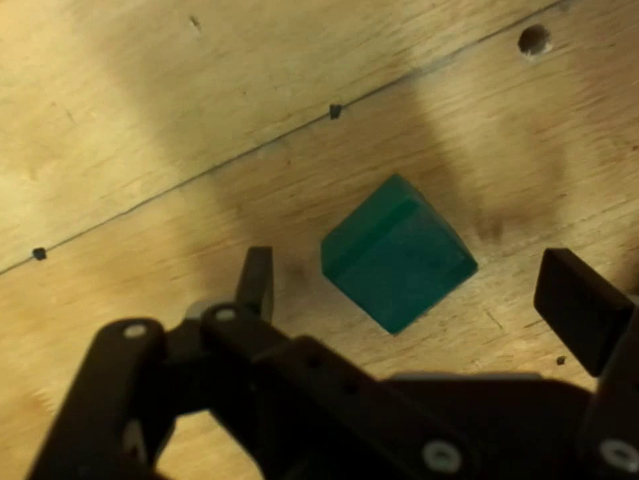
### I'm about to grab the green block. How wide is it?
(A) 2.8 centimeters (B) 4.0 centimeters
B

### Please tell me the depth of the green block as seen from the camera.
(A) 8.8 centimeters (B) 27.6 centimeters (C) 15.5 centimeters
C

